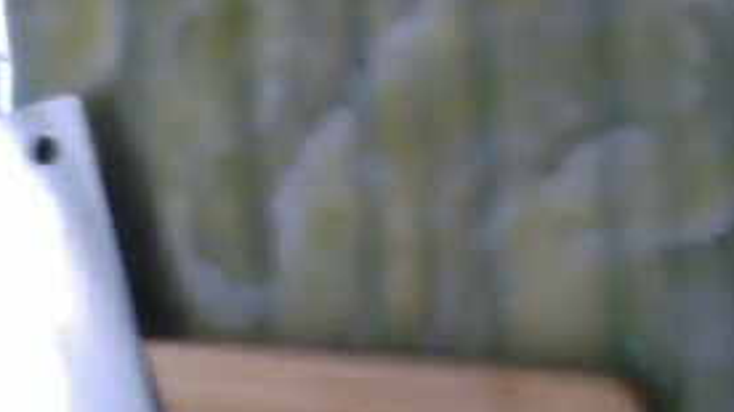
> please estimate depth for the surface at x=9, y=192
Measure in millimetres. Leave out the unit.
413
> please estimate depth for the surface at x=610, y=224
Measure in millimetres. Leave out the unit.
376
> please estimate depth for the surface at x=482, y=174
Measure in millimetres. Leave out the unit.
386
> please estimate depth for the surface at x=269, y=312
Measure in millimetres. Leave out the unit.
409
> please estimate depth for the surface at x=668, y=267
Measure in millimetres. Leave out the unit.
373
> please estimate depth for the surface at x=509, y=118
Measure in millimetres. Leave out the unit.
382
